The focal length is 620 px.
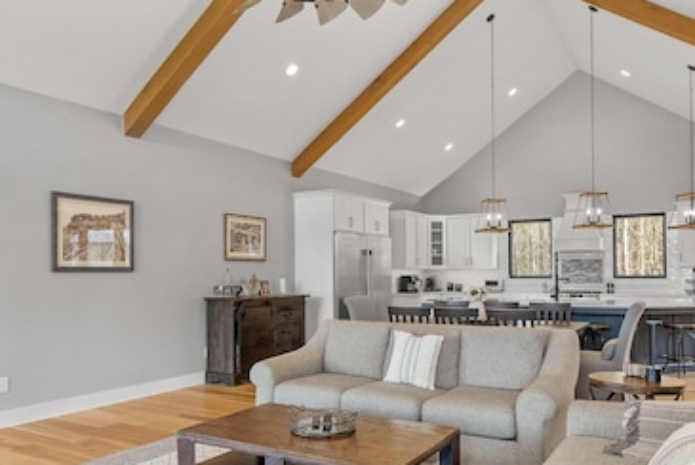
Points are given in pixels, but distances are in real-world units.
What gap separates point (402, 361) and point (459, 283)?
6925 mm

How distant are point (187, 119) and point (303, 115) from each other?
157 cm

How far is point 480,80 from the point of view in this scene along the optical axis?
8.97 meters

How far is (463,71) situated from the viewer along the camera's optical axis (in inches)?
337

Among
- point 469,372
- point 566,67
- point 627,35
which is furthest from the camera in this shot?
point 566,67

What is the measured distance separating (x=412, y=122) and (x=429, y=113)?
11.0 inches

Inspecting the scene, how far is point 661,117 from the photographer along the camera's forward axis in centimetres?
943

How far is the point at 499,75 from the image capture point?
907cm

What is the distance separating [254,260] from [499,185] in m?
5.09

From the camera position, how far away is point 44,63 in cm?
500

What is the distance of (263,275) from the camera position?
7.63 metres

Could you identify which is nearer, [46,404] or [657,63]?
[46,404]

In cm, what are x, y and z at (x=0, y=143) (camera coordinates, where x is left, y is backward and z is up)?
(270, -493, 68)

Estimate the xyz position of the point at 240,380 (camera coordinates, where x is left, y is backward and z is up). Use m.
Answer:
(1.13, -6.45, -1.57)

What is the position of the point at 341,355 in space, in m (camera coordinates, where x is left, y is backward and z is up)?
(0.04, -4.53, -0.91)

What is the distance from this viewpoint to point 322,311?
7.91 metres

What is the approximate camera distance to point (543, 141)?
10376 mm

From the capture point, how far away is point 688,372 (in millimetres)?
7034

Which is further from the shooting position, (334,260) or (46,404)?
(334,260)

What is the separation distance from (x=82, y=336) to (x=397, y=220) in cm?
584

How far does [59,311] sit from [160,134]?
2034 mm

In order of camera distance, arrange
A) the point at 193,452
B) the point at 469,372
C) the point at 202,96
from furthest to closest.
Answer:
the point at 202,96 → the point at 469,372 → the point at 193,452

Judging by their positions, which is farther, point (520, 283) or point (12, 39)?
point (520, 283)
